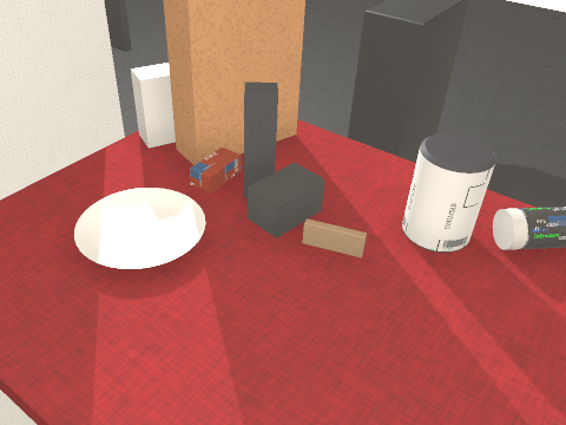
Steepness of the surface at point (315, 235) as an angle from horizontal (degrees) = 90°
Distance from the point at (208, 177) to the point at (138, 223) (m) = 0.101 m
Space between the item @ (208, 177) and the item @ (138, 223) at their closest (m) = 0.035 m
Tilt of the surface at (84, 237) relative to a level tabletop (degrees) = 28°
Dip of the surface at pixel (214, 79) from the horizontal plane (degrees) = 90°
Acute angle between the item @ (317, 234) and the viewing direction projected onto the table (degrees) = 74°
